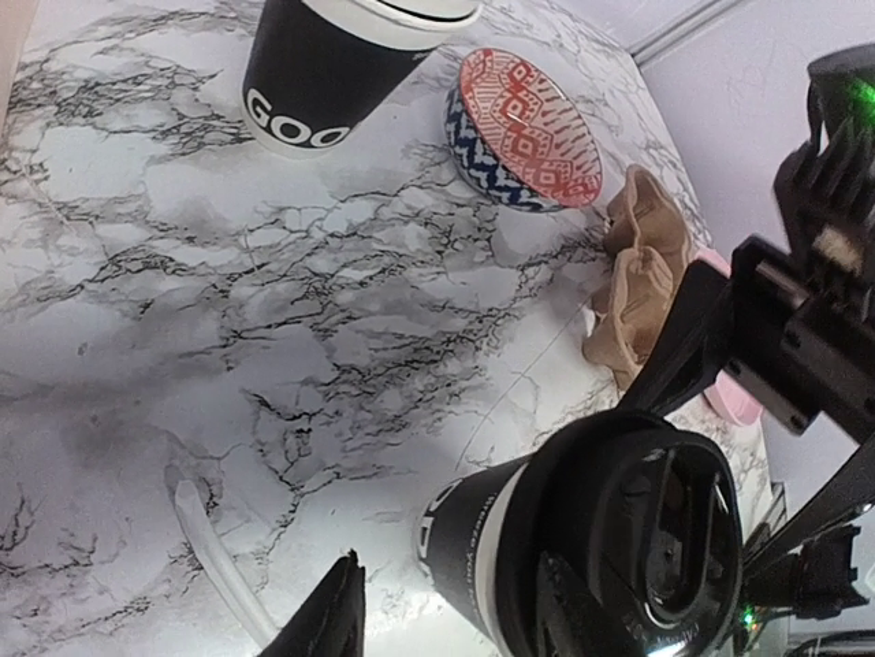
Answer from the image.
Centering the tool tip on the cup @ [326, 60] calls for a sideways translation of 5 cm left.
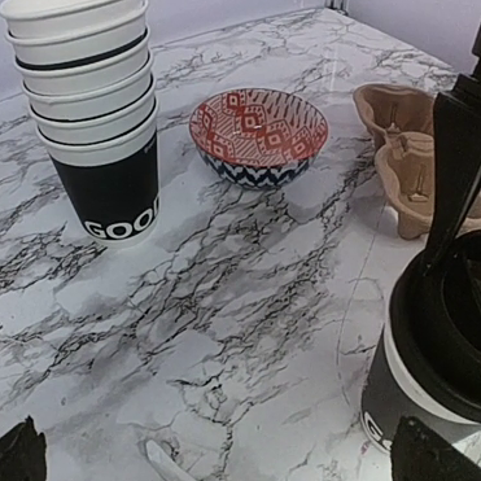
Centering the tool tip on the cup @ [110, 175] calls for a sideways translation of 7 cm left.
